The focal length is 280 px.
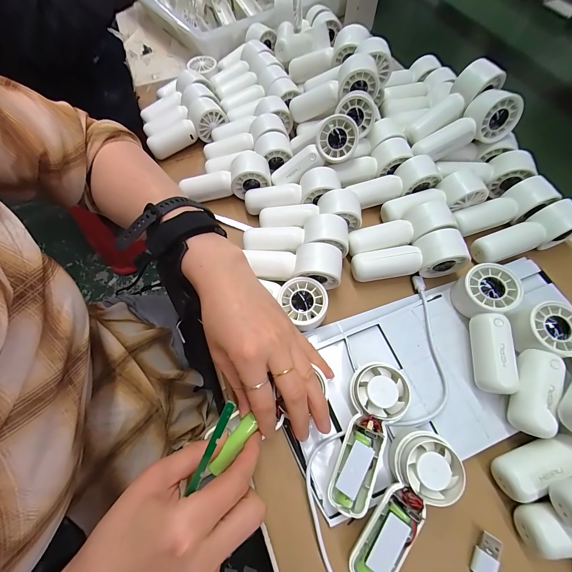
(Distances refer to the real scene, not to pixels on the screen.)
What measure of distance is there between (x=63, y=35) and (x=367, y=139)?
2.175 ft

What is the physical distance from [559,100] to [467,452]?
37.62 inches

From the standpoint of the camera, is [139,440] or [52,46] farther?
[52,46]

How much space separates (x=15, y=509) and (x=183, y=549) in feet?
0.310

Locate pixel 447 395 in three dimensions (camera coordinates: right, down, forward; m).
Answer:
(0.141, 0.096, 0.241)

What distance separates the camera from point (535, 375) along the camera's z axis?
0.222 m

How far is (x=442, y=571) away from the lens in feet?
0.663

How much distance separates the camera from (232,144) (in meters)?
0.359

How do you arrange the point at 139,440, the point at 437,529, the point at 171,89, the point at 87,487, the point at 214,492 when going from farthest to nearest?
the point at 171,89 > the point at 139,440 > the point at 87,487 > the point at 437,529 > the point at 214,492

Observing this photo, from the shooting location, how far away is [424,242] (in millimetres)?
275

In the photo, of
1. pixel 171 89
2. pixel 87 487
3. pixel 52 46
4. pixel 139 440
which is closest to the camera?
pixel 87 487

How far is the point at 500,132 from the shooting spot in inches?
12.48

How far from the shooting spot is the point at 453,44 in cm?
59.5

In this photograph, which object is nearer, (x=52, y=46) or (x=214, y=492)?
(x=214, y=492)

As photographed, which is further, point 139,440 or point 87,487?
point 139,440

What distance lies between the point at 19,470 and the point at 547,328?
38.8 centimetres

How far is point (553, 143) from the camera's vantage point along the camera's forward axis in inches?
27.29

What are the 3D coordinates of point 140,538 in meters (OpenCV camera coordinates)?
(-0.082, 0.141, 0.154)

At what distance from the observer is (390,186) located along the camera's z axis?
319mm

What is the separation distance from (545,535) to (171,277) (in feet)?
1.128

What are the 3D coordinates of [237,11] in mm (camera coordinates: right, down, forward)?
(-82, -469, 472)

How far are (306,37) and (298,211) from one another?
33.3cm

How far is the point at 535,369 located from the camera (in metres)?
0.225
